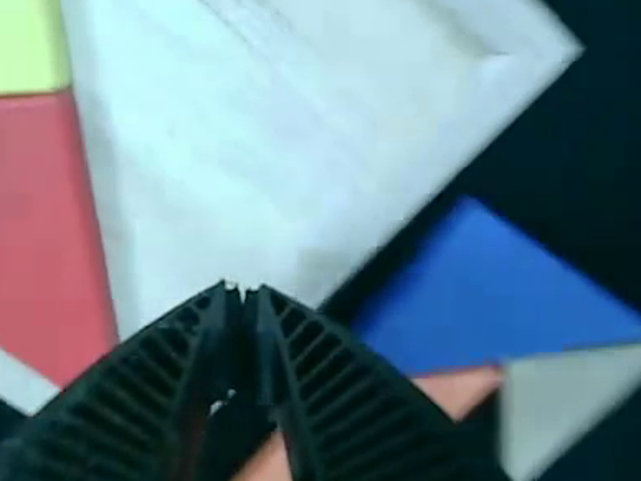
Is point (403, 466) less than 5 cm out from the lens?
nope
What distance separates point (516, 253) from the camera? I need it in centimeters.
15.3 cm
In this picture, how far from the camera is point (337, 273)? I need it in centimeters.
15.6 cm
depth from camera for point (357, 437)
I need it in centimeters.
9.4 cm
